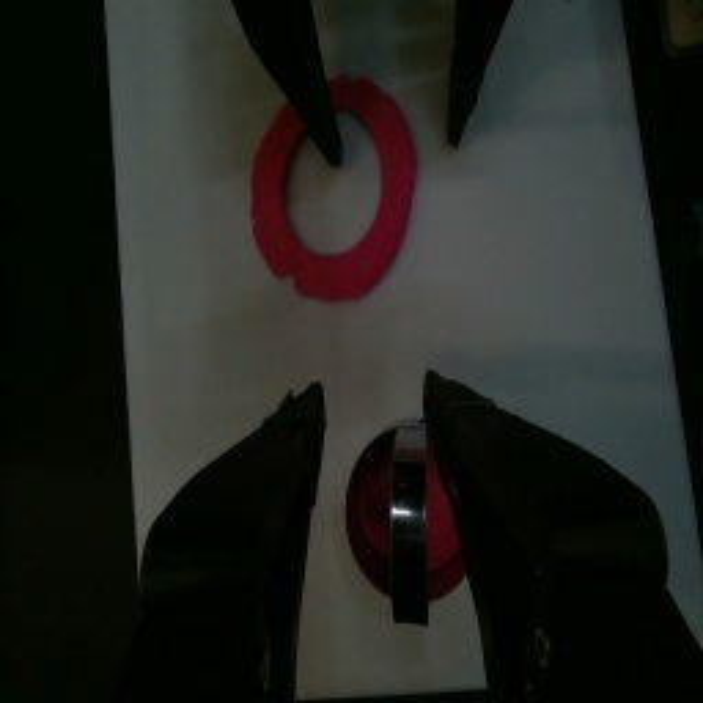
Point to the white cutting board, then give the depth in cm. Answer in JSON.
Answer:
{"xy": [188, 358], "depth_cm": 22.1}

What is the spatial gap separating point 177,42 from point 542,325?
221mm

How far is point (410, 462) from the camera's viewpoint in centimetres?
14.3

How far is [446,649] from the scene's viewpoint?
18.8cm

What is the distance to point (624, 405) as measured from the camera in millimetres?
182

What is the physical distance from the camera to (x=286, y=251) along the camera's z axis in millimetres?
212

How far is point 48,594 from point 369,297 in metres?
0.21

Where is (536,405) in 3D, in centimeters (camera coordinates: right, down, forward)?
(8.3, 1.7, 18.9)

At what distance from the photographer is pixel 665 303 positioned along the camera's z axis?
7.16 inches

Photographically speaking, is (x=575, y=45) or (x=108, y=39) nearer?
(x=575, y=45)

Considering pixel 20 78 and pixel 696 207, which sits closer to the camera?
pixel 696 207

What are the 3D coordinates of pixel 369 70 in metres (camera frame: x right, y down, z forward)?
(0.010, -0.105, 0.213)

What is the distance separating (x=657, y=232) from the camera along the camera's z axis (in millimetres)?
184

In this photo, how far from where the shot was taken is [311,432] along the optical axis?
12.0 cm

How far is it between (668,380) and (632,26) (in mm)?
120

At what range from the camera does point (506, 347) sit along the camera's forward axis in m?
0.19

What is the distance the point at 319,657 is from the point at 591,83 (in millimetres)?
233
